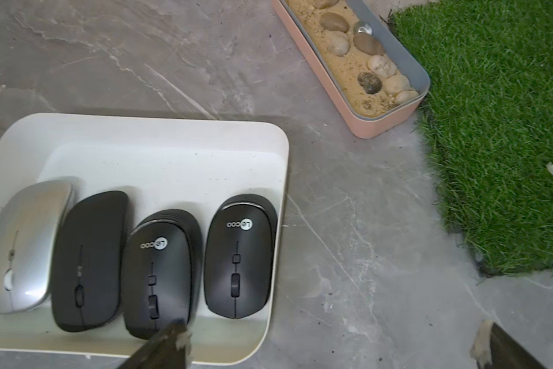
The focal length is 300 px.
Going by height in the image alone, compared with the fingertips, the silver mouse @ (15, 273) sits higher.
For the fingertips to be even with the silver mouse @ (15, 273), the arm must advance 5 inches.
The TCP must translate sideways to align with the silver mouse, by 11 inches to the left.
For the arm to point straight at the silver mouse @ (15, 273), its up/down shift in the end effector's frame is 4 inches down.
